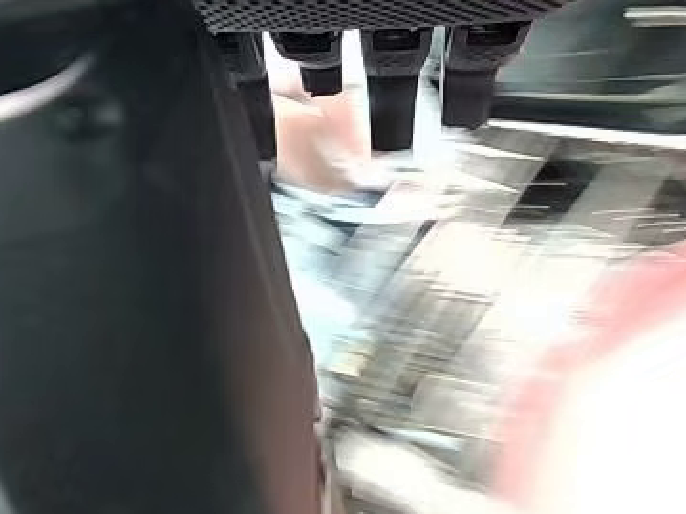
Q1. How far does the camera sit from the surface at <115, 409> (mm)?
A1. ~57 mm

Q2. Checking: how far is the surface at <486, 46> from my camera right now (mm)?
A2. ~108 mm

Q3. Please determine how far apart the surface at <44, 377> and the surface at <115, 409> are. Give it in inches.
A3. ~0.3 in

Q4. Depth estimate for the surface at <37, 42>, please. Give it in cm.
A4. ~4.9 cm

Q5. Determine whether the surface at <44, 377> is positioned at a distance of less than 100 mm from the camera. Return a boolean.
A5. true

